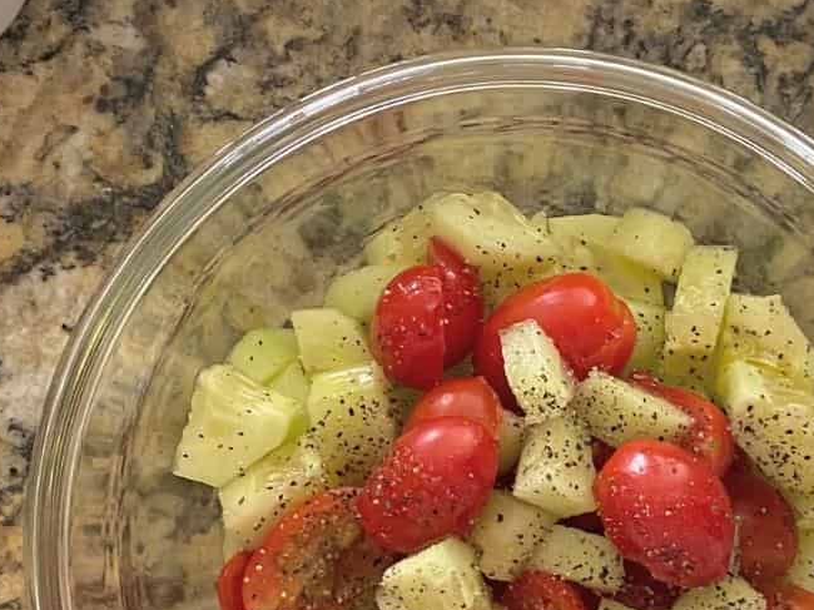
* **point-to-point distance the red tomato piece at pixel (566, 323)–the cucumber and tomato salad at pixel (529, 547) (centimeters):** 4.2
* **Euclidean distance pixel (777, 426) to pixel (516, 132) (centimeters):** 8.4
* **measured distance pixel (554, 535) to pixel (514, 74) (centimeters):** 8.9
